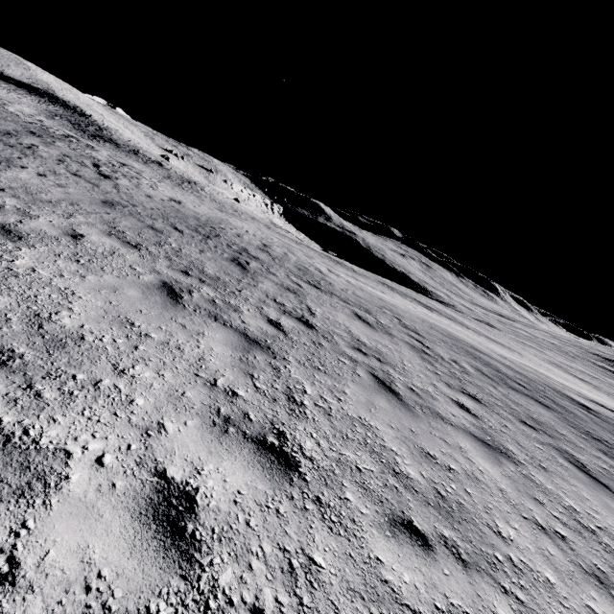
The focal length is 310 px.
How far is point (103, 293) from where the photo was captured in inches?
165

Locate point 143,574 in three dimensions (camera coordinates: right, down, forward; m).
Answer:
(-0.84, 1.38, 1.58)

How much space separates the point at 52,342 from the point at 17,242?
271 centimetres

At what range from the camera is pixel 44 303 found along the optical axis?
339 centimetres

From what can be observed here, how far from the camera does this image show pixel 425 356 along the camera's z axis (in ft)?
28.0

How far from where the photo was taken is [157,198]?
13430 mm

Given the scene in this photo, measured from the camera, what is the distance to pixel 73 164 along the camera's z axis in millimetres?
11859

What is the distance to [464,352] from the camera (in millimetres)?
11422

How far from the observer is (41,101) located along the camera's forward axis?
7225cm

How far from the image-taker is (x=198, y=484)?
2193 mm

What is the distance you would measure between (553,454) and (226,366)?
638 cm

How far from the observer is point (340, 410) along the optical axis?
404 cm

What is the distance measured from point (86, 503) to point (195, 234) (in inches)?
371

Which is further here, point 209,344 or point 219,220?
point 219,220

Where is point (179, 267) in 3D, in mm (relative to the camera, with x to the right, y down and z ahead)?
(-2764, -866, 6676)

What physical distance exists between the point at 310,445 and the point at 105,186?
11935 millimetres

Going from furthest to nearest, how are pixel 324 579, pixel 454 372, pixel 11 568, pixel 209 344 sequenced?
pixel 454 372, pixel 209 344, pixel 324 579, pixel 11 568

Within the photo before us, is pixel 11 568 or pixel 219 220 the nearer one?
pixel 11 568

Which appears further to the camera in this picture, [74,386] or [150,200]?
[150,200]

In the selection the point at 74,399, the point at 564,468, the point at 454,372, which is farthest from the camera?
the point at 454,372

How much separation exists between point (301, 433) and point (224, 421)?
0.84m

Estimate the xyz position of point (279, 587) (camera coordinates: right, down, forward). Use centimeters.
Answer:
(-16, 165, 180)

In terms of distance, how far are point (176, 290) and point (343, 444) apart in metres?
3.83
